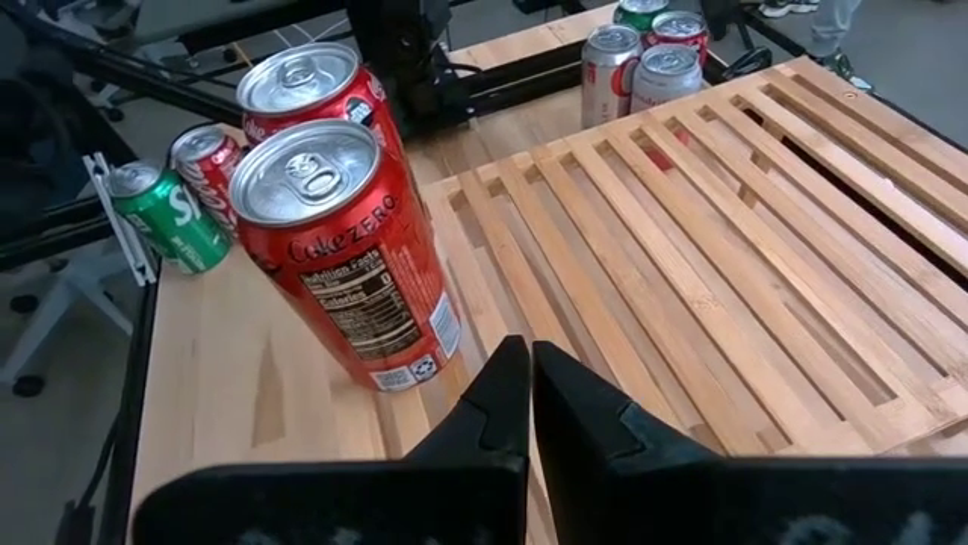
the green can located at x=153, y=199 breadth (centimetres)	6.3
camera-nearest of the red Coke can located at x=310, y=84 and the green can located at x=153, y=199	red Coke can
